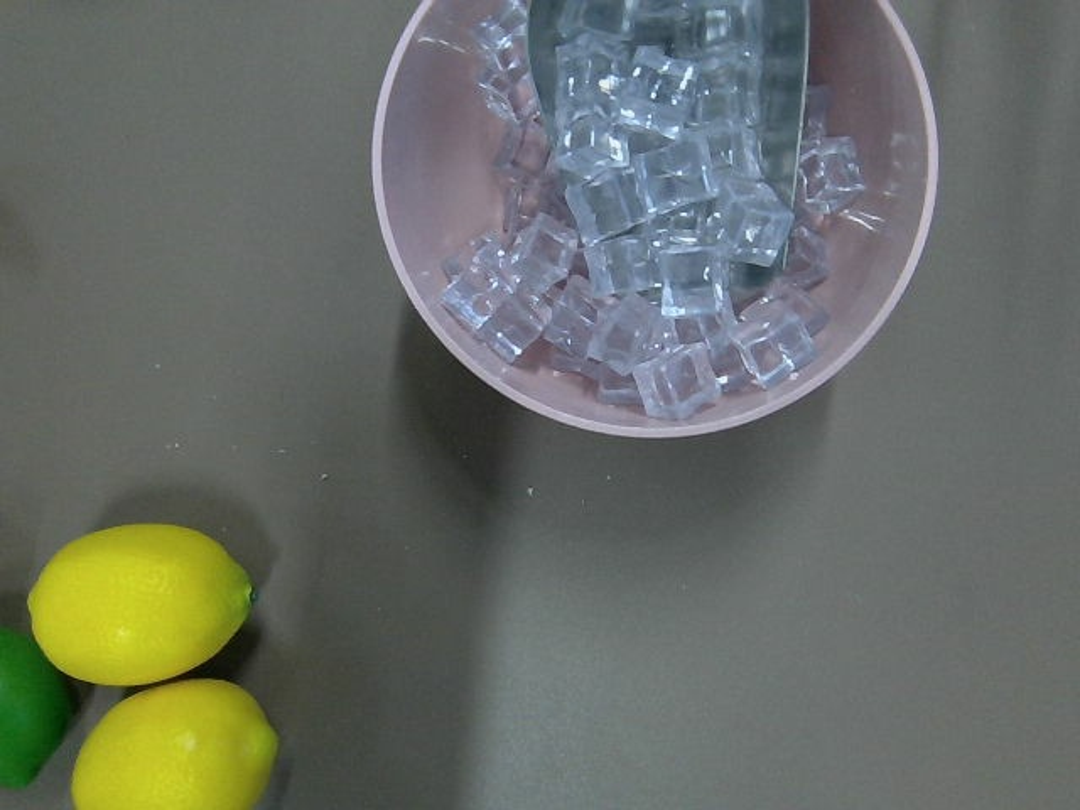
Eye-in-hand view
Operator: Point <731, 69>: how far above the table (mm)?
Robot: 88 millimetres
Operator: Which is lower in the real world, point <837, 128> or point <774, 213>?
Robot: Point <837, 128>
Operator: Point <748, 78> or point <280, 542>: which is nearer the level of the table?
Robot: Point <280, 542>
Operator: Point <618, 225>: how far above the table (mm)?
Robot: 83 millimetres
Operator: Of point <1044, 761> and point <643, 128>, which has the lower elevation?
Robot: Point <1044, 761>
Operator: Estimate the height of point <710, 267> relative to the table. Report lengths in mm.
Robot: 86 millimetres
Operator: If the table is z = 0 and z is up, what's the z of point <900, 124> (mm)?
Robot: 82 millimetres
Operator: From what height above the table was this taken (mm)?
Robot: 370 millimetres
